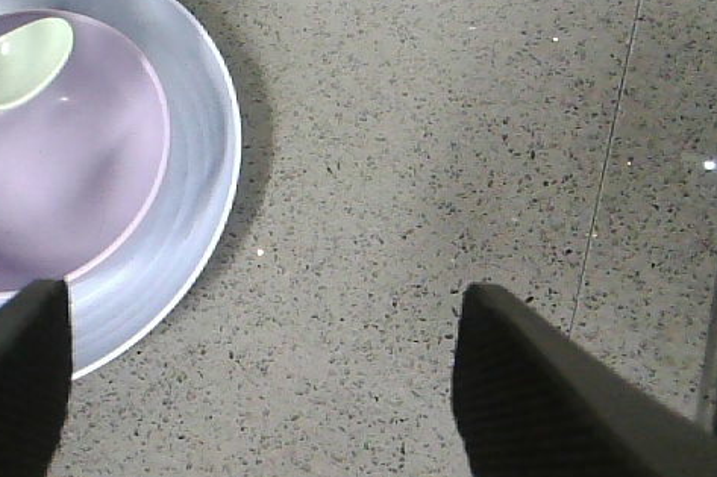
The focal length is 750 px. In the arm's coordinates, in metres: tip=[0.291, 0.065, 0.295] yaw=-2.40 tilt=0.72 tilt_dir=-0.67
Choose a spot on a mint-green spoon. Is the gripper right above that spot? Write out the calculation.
Mint-green spoon: at (15, 65)
Where the gripper would land: (330, 387)
Error right in the picture ~ -0.118 m
Error up in the picture ~ 0.116 m
Picture right, in the arm's axes = (cos(yaw), sin(yaw)) = (cos(-2.40), sin(-2.40)) = (-0.737, -0.675)
Picture up, in the arm's axes = (-sin(yaw), cos(yaw)) = (0.675, -0.737)
Move = error right * picture right + error up * picture up = -0.118 * (-0.737, -0.675) + 0.116 * (0.675, -0.737) = (0.165, -0.006) m
New position = tip + move = (0.291, 0.065) + (0.165, -0.006) = (0.456, 0.059) m
Length of the move = sqrt(0.165**2 + (-0.006)**2) = 0.165 m
Lined up (within 0.02 m)? 0.165 >= 0.02, so no
